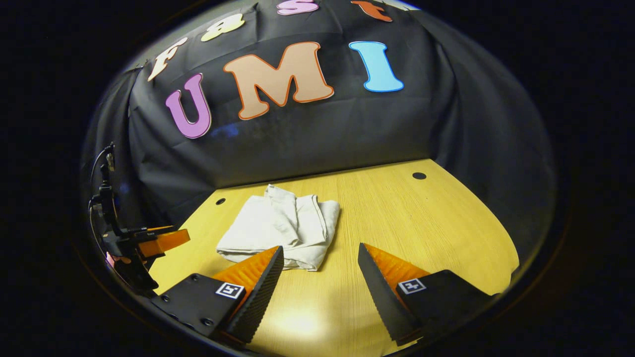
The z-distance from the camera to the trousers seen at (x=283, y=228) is 33.0 cm.
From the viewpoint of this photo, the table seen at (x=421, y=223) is 33.7 cm away.
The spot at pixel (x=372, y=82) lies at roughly 43.6 cm from the camera.
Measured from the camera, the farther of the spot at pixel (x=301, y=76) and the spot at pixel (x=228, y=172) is the spot at pixel (x=228, y=172).
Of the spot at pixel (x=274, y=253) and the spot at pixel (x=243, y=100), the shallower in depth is the spot at pixel (x=274, y=253).
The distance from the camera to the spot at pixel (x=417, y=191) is 45.6 cm.
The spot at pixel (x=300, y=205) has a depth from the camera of 42.7 cm.
